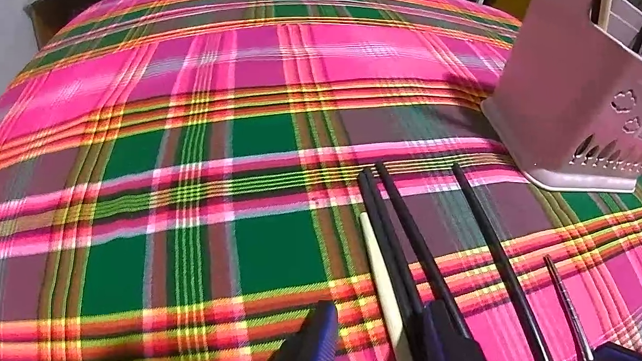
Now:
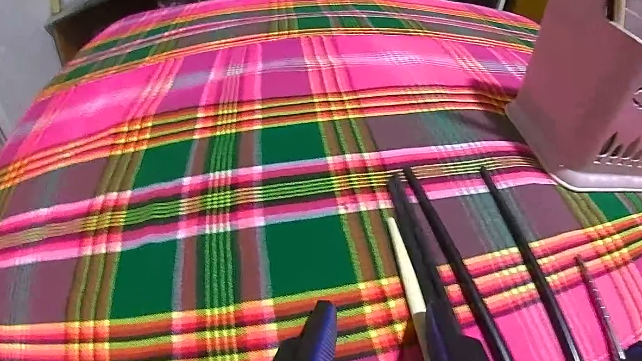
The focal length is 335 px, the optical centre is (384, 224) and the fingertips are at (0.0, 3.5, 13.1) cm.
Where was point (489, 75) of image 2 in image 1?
[466, 70]
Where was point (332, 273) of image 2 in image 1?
[303, 270]
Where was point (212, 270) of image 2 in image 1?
[181, 266]
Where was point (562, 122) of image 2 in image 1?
[539, 121]
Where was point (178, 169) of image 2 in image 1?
[149, 160]
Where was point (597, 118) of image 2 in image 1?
[574, 119]
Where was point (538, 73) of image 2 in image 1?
[517, 71]
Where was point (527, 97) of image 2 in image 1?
[504, 94]
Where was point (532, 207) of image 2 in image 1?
[504, 206]
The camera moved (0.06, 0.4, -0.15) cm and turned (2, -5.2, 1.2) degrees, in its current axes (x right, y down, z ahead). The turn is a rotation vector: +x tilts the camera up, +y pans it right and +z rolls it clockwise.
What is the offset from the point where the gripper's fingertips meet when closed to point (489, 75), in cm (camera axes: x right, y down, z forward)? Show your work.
Same point in image 1: (466, 70)
Lens distortion: too large to triangulate
Estimated depth ≈ 28.1 cm
Right of the camera ≈ 9.9 cm
Down from the camera ≈ -14.0 cm
From the fingertips = (right, down, depth) - fingertips = (9.9, -14.0, 28.1) - (0.0, 3.5, 13.1) = (9.9, -17.5, 15.0) cm
Between the fingers? no
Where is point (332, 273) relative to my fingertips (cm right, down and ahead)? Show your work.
Same point in image 1: (303, 270)
Lens distortion: small
With the camera's turn undone = (303, 270) rotated by (-2, 5.2, -1.2) degrees = (335, 282)
Parallax in y = 282 - 273 = 9 px, too small to triangulate
Estimated depth ≈ 14.0 cm
Right of the camera = (x - centre x) × depth / focal length = (332 - 384) × 14.0 / 335 = -2.2 cm
Down from the camera = (y - centre y) × depth / focal length = (273 - 224) × 14.0 / 335 = 2.0 cm
From the fingertips = (right, down, depth) - fingertips = (-2.2, 2.0, 14.0) - (0.0, 3.5, 13.1) = (-2.2, -1.5, 0.9) cm
Between the fingers? maybe
